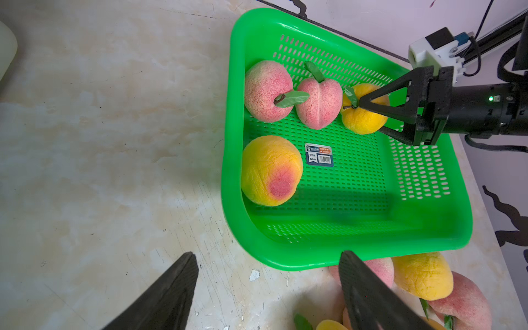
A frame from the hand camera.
**Question:** Give the horizontal offset in the image from the fingertips to the green basket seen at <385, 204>. Tell me briefly.
**Answer:** From here, 8.8 in to the right.

**Question:** How far must the fingertips go to be at the pink peach seen at <268, 79>? Tell me briefly.
**Answer:** Looks like 7.2 in.

**Question:** Looking at this photo, what's the depth of the green basket? Tell me briefly.
**Answer:** 13.4 in or so.

